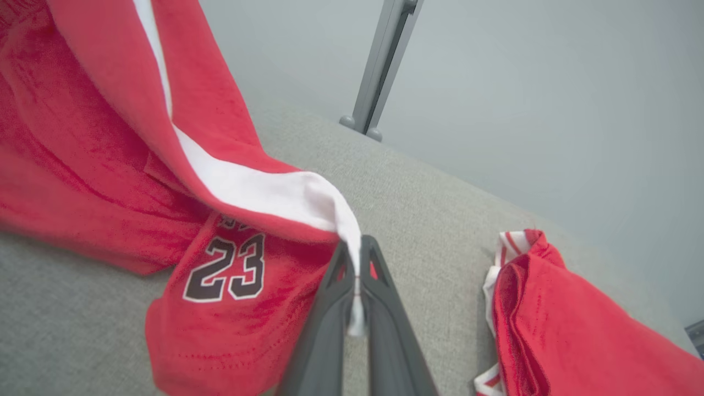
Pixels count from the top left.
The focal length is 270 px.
Of the two, pixel <144, 312> and pixel <333, 148>, the farther is pixel <333, 148>.
Pixel <441, 197> lies at a distance from pixel <609, 122> of about 45.8 cm.
Of pixel <457, 217> and pixel <78, 295>, the one in front from the camera's view is pixel <78, 295>.
Out of pixel <441, 197> and pixel <609, 122>, the one further from the camera is pixel <609, 122>.
